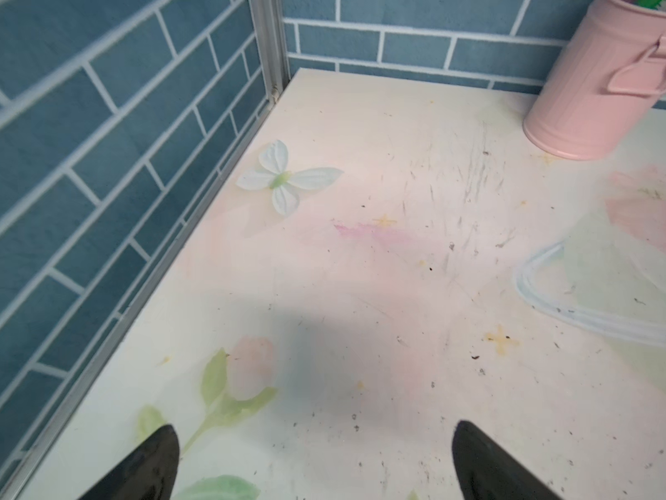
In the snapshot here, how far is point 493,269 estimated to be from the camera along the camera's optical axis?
260mm

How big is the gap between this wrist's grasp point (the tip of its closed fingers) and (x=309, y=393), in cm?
12.0

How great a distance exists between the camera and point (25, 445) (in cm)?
20.7

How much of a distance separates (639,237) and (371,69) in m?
0.37

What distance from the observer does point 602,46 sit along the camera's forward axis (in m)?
0.27

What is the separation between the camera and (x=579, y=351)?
0.22 m

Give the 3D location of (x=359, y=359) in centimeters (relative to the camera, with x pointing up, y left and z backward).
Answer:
(-8.1, -2.0, -21.5)

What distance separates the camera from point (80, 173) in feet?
0.72

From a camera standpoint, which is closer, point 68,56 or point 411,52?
point 68,56

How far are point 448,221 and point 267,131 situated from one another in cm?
24.9

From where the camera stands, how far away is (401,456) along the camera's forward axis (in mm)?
180

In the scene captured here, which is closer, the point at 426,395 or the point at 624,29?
the point at 426,395

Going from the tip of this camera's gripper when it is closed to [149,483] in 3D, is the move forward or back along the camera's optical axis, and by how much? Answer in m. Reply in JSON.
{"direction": "back", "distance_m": 0.018}

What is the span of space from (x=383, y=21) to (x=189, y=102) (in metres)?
0.28

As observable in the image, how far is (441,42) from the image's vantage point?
1.332 ft

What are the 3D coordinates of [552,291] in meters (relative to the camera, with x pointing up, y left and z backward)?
(-0.034, -0.184, -0.248)

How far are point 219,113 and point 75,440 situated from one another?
1.180ft

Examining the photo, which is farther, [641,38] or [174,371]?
[641,38]

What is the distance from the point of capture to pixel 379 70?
45.1 centimetres

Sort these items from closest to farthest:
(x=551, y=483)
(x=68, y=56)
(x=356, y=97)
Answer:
(x=551, y=483)
(x=68, y=56)
(x=356, y=97)

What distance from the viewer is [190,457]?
17.7 cm

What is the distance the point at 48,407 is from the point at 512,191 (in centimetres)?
48.6

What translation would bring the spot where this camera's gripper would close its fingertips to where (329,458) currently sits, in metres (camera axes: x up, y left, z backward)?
(-0.073, -0.005, -0.090)

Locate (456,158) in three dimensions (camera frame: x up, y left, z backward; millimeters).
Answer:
(96, -139, -341)

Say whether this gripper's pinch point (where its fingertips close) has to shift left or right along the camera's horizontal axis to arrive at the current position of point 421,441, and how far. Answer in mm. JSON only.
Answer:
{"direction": "right", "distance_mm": 67}

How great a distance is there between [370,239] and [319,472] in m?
0.18

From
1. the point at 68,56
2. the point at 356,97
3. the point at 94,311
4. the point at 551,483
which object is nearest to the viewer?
the point at 551,483
